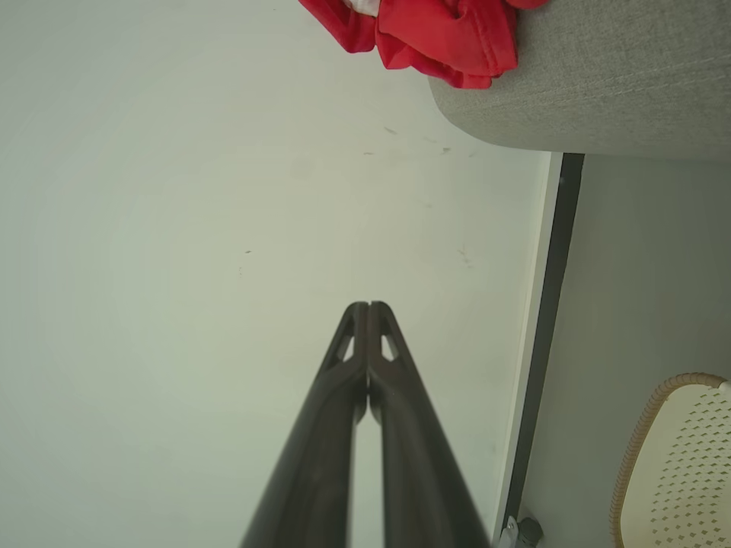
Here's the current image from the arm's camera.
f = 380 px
Query: The surface at (391, 234): more than 100 cm from the lens or not? Answer yes or no.
Result: No
Query: From where this photo was taken, how far away is the surface at (19, 103)? I need it in centimetres.
Result: Roughly 54.5 cm
Query: Could you check if the surface at (218, 441) is closer to the camera than 50 cm? Answer yes or no.
Result: No
Query: Quick one: depth of the surface at (417, 84)? I need it in centimetres.
Result: Roughly 58.4 cm
Query: The surface at (173, 42) — depth? I need it in centimetres.
Result: Roughly 54.2 cm
Query: Tell me how far it is between the surface at (173, 42) and the surface at (189, 181). I need it in centimetres.
Result: Roughly 19.0 cm
Query: What's the camera depth reading for the surface at (189, 181)? I need it in centimetres.
Result: Roughly 60.6 cm
Query: What's the camera depth reading for the surface at (635, 174)? I need it in centimetres.
Result: Roughly 54.6 cm
